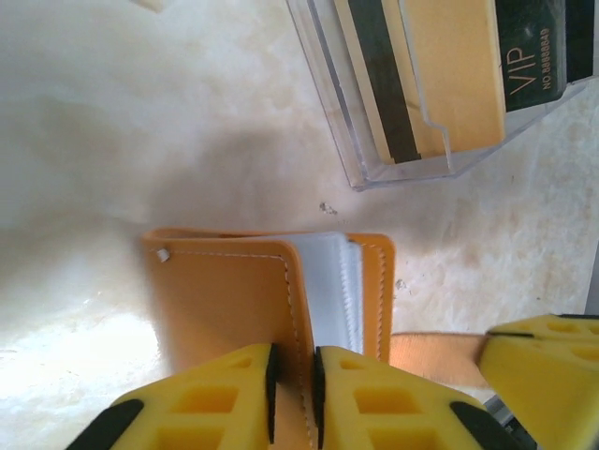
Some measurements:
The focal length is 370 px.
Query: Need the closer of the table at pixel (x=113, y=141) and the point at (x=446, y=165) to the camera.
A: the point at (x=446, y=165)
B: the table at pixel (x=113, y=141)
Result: B: the table at pixel (x=113, y=141)
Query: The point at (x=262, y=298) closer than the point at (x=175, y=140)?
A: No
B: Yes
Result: B: Yes
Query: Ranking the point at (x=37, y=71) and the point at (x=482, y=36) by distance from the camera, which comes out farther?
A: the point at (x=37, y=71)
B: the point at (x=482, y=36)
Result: B: the point at (x=482, y=36)
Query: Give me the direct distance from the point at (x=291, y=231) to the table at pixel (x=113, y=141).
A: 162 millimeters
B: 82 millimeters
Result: B: 82 millimeters
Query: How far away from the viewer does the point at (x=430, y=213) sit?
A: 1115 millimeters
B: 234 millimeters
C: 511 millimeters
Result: B: 234 millimeters
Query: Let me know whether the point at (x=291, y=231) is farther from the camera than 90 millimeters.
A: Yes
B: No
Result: A: Yes
